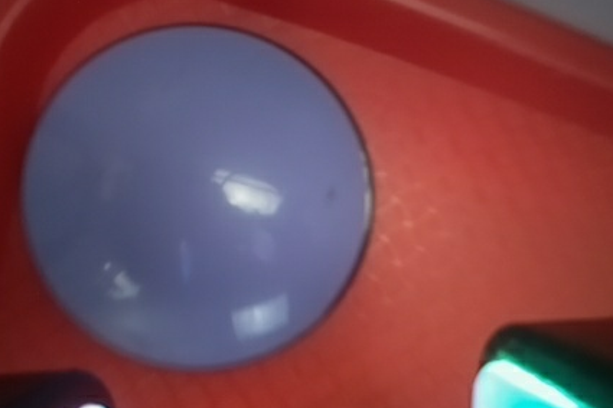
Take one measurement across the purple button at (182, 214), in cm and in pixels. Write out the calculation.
Real size: about 7.3 cm
Opposite edges: (96, 336), (295, 58)
Size in the image = sqrt((295 - 96)^2 + (336 - 58)^2) = 342 px
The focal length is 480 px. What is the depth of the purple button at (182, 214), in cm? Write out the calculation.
Distance from the camera = focal length * real size / size in the image = 480 * 7.3 / 342 = 10.2 cm
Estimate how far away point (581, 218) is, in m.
0.151
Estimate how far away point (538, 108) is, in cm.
14.5
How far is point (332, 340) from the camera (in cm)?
13.9
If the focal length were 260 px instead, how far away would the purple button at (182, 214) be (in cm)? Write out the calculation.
Distance from the camera = focal length * real size / size in the image = 260 * 7.3 / 342 = 5.5 cm
